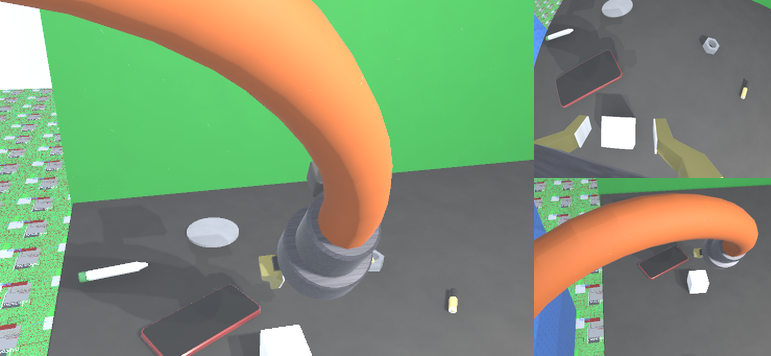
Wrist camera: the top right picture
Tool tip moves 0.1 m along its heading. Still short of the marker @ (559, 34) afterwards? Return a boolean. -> true
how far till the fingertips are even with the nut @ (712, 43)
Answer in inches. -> approximately 7.2 in
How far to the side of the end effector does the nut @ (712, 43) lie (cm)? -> right by 17.3 cm
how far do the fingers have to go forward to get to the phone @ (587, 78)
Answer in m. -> approximately 0.133 m
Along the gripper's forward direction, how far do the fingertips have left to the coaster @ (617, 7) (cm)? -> approximately 25.3 cm
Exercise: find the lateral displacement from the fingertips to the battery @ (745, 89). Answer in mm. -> right by 237 mm
